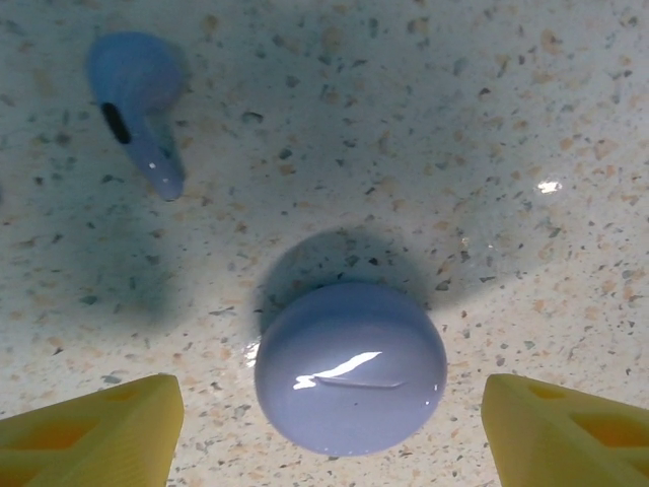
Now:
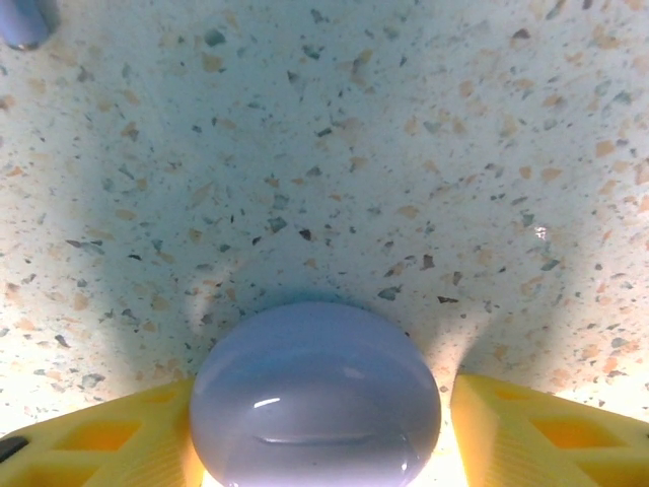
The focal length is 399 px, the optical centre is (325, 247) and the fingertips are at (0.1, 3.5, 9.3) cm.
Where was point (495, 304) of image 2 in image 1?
[523, 272]
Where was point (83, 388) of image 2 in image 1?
[236, 418]
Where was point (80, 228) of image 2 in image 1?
[217, 302]
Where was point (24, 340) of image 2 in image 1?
[190, 392]
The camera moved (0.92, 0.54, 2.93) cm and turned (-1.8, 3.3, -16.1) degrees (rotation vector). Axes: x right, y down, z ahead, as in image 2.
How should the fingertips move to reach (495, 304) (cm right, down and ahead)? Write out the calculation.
Same point in image 1: (523, 272)
Lens distortion: small, but there's too little parallax to triangulate reliably
Depth by eye ≈ 8.2 cm
Right of the camera = (x − centre x) × depth / focal length = (495 − 325) × 8.2 / 399 = 3.5 cm
Down from the camera = (y − centre y) × depth / focal length = (304 − 247) × 8.2 / 399 = 1.2 cm
From the fingertips = (right, down, depth) − fingertips = (3.5, 1.2, 8.2) − (0.1, 3.5, 9.3) = (3.4, -2.3, -1.1) cm
Between the fingers? no
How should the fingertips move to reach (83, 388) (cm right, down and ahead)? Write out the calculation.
Same point in image 1: (236, 418)
Lens distortion: small
Corrected for the turn = (236, 418) rotated by (1.8, -3.3, 16.1) degrees = (170, 372)
Shift in x = 170 − 83 = 87 px
Pixels from centre = 170 − 325 = -155 px
Depth = (focal length × move right − pixels from centre × move ahead) / shift = (399 × 0.92 − (-155) × 2.93) / 87 = (367.08 − (-454.15)) / 87 = 821.23 / 87 = 9.4 cm
Right of the camera = (x − centre x) × depth / focal length = (83 − 325) × 9.4 / 399 = -5.7 cm
Down from the camera = (y − centre y) × depth / focal length = (388 − 247) × 9.4 / 399 = 3.3 cm
From the fingertips = (right, down, depth) − fingertips = (-5.7, 3.3, 9.4) − (0.1, 3.5, 9.3) = (-5.8, -0.2, 0.1) cm
Between the fingers? no
